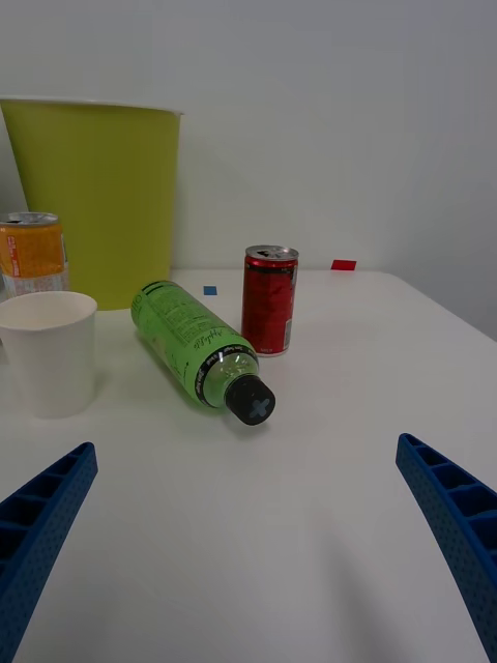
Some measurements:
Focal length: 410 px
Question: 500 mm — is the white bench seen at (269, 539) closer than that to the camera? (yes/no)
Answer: yes

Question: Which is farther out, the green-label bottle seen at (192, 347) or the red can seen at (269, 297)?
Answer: the red can

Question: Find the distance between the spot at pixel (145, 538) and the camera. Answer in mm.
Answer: 225 mm

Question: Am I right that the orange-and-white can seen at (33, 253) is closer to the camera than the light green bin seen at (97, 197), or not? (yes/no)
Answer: yes

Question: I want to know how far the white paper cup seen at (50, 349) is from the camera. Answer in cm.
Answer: 27.8 cm

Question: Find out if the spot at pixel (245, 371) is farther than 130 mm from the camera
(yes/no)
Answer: yes

